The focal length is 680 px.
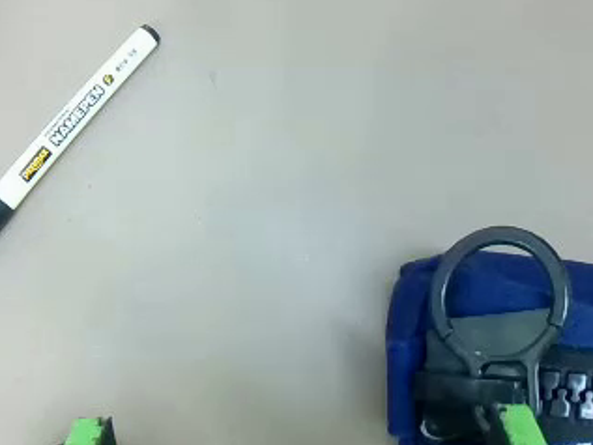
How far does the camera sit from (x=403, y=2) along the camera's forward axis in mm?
289

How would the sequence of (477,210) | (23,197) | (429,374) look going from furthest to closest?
(477,210) > (23,197) > (429,374)

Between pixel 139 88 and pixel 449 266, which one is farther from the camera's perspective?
pixel 139 88

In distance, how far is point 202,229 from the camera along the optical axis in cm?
25.7

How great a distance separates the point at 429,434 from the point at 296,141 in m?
0.131

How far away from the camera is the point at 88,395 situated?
0.783 ft

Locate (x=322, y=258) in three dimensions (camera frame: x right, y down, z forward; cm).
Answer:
(1.0, 1.4, 26.3)

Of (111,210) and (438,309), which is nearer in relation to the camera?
(438,309)

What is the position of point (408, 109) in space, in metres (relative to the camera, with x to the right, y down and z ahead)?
(0.048, -0.048, 0.280)

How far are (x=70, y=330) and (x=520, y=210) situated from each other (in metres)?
0.193

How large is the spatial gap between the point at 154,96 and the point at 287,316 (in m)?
0.103

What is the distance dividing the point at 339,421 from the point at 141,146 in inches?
5.24

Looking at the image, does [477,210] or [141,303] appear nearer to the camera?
[141,303]

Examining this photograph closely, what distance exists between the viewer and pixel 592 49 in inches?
11.95

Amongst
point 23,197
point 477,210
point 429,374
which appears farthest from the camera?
point 477,210

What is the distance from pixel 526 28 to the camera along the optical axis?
0.299 m

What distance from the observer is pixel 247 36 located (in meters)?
0.274

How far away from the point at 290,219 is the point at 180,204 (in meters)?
0.044

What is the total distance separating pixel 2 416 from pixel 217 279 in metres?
0.100

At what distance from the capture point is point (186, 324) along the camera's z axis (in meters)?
0.250

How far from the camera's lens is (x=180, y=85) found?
26.6 centimetres

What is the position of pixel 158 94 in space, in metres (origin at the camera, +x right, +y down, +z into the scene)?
(-0.055, -0.052, 0.263)

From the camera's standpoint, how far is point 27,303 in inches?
9.47
